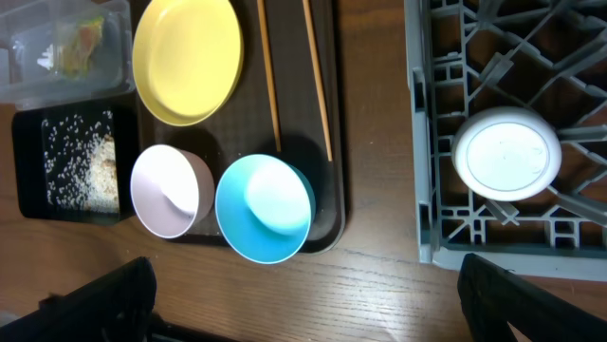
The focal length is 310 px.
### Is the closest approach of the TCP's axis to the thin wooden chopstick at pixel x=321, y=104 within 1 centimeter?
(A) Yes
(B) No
B

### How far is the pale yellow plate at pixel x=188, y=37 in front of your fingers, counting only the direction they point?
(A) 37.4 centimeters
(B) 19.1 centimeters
A

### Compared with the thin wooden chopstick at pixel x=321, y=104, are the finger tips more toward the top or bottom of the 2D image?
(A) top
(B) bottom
B

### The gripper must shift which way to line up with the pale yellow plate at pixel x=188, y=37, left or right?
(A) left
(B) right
A

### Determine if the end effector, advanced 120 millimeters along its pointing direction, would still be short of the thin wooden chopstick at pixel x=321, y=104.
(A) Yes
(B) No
A

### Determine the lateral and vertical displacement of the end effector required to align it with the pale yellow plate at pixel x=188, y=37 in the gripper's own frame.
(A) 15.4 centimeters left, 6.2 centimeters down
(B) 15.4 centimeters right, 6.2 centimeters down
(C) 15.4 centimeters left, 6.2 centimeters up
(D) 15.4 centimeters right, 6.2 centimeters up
C

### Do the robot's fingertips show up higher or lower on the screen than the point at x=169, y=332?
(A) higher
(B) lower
A

